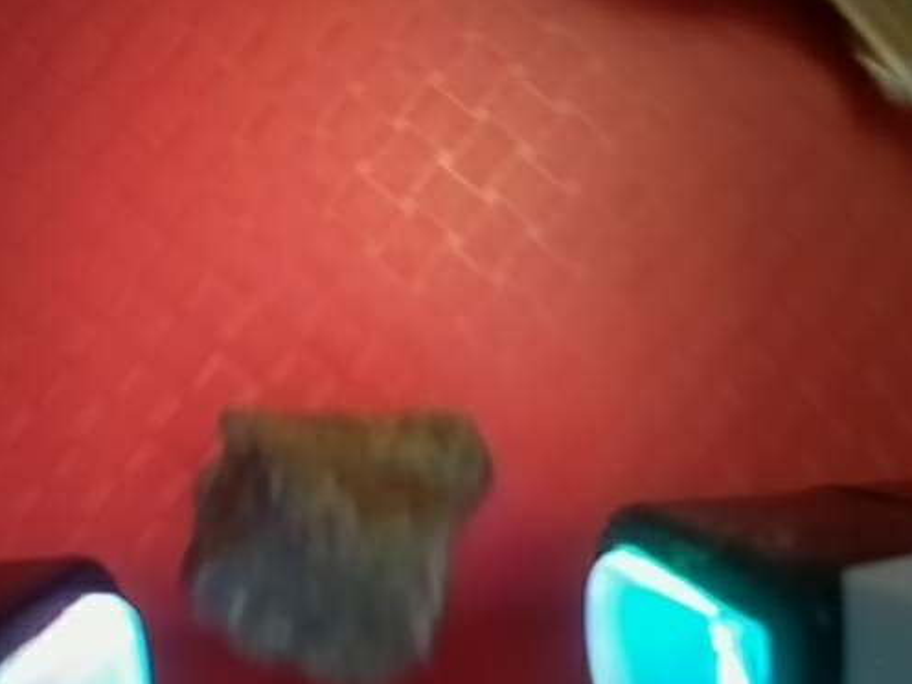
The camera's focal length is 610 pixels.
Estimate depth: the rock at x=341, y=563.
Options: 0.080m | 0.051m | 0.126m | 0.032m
0.080m
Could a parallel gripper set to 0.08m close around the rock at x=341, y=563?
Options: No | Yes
Yes
